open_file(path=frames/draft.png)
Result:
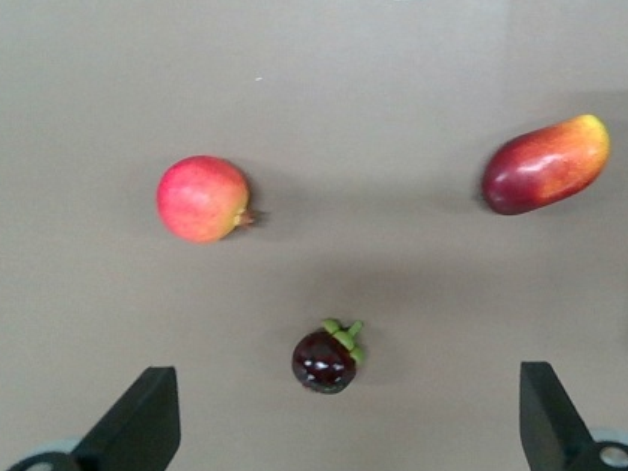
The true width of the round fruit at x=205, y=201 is 3 inches.
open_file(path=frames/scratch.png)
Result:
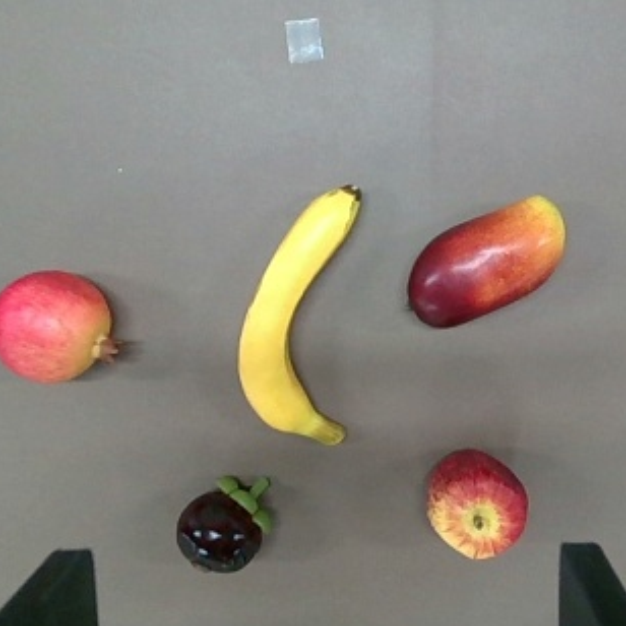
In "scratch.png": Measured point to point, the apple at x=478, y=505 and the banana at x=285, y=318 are 7 inches apart.
